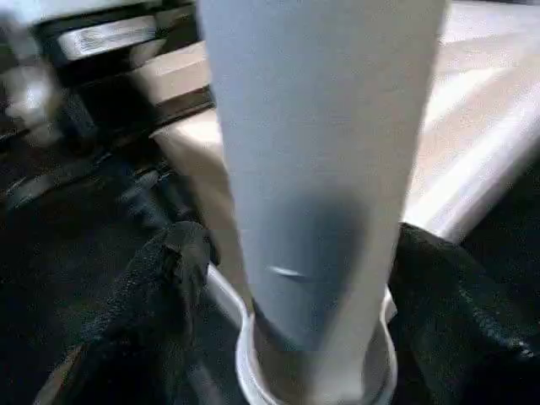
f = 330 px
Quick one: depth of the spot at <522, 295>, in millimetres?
about 205 millimetres

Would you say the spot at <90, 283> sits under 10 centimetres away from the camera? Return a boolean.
false

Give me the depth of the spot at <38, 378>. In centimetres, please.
about 18.5 centimetres

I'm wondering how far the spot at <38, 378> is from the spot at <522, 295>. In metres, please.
about 0.290 metres

